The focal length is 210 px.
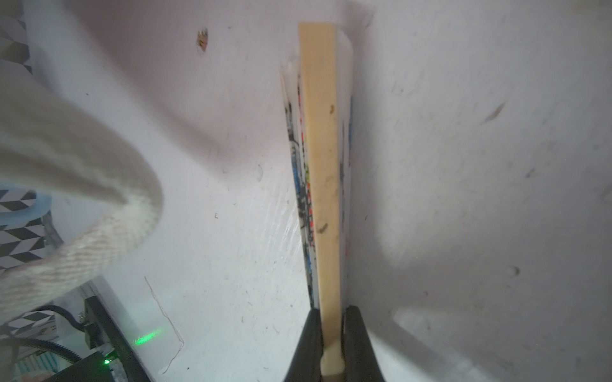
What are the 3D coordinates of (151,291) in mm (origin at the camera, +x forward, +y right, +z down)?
(186, -139, 79)

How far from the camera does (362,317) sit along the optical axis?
0.092m

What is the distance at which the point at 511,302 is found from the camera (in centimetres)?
6.5

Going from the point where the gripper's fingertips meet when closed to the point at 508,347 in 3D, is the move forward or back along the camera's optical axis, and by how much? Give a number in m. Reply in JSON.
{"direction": "back", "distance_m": 0.027}

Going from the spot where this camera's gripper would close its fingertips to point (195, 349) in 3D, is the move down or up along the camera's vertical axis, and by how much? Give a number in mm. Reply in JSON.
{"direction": "down", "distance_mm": 63}

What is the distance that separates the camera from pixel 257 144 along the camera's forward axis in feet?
0.327

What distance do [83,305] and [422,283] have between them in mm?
399

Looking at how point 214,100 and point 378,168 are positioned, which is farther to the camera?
point 214,100

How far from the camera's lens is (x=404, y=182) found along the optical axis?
2.89 inches

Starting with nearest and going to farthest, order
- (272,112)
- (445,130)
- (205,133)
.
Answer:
(445,130) → (272,112) → (205,133)

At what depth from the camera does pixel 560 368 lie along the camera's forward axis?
0.204 ft

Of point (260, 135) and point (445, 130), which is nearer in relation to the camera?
point (445, 130)

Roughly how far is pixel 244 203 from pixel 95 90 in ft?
0.542

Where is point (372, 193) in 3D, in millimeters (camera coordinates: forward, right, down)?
(80, 23, 0)

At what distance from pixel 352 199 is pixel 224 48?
8.8 cm

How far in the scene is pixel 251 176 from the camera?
105 millimetres

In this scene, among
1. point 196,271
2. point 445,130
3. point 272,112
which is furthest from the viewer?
point 196,271

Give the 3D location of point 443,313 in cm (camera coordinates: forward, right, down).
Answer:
(7.6, 4.7, 3.9)

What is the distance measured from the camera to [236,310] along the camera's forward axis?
0.132m

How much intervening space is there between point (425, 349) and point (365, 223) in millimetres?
50

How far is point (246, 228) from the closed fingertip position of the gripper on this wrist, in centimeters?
5.2

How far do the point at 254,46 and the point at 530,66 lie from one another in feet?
0.305

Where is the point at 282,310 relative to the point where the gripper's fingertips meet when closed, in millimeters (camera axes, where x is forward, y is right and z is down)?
(18, -16, 6)

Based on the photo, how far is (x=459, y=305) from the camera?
2.88 inches

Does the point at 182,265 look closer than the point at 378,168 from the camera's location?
No

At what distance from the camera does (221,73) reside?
0.103 meters
